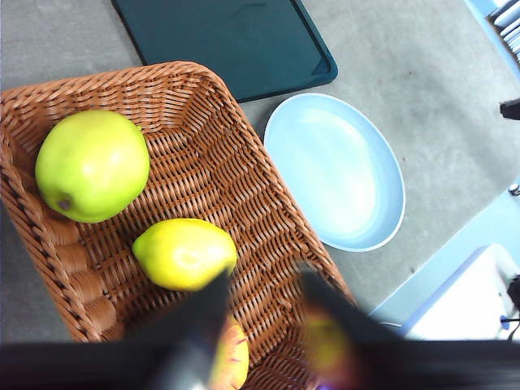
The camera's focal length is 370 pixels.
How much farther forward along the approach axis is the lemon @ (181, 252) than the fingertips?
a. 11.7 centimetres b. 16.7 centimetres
a. 11.7 centimetres
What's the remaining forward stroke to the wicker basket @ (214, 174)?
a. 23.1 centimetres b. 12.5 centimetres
a. 23.1 centimetres
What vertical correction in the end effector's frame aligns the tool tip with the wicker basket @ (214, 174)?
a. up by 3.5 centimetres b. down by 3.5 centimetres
b. down by 3.5 centimetres
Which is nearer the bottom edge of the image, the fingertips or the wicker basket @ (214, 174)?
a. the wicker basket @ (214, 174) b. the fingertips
b. the fingertips
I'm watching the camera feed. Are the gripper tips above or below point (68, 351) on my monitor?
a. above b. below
a. above
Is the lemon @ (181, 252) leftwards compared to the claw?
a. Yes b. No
a. Yes
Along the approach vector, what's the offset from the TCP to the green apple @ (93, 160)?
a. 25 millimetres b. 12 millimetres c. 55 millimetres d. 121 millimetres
d. 121 millimetres
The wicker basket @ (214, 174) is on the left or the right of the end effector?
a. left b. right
a. left
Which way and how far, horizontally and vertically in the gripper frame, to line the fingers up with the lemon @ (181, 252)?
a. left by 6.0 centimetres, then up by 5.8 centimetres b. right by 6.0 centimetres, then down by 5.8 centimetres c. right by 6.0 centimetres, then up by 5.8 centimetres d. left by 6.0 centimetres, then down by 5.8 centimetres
d. left by 6.0 centimetres, then down by 5.8 centimetres
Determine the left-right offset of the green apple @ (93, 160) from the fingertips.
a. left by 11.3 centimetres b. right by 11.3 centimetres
a. left by 11.3 centimetres
